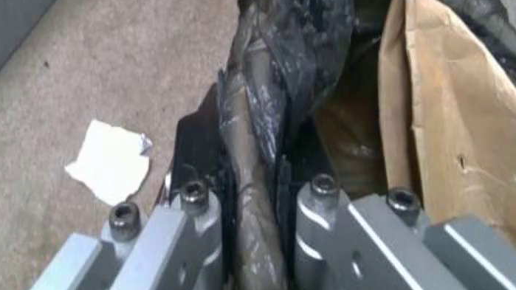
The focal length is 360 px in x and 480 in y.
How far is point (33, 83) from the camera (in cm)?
61.3
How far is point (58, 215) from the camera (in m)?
0.509
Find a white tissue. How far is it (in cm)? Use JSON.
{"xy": [111, 166], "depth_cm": 53.6}
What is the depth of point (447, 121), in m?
0.165
